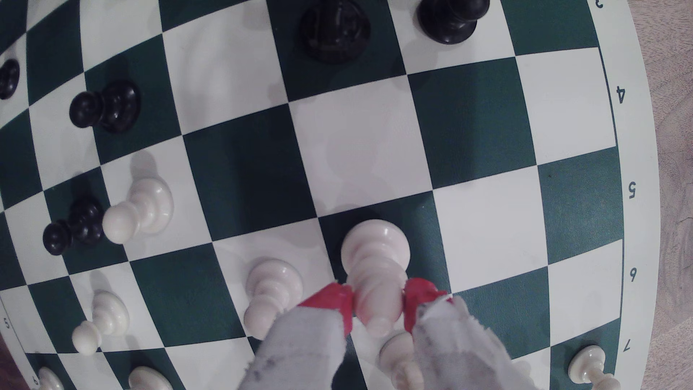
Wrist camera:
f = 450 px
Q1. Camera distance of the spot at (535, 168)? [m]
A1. Roughly 0.140 meters

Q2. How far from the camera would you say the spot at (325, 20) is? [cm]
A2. Roughly 11.0 centimeters

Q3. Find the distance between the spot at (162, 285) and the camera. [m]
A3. Roughly 0.144 meters

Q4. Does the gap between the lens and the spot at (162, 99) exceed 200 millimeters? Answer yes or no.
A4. No

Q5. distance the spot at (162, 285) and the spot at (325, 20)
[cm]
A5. Roughly 10.6 centimeters

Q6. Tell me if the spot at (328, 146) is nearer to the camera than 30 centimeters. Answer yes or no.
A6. Yes

